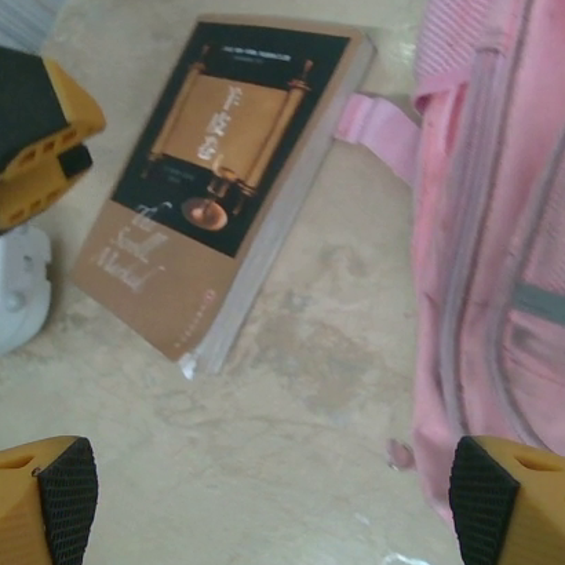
The book, when compared with the backpack @ (556, 161) in the photo, sits on the left.
Pushing the book to the backpack @ (556, 161) moves it, in depth from the camera, closer
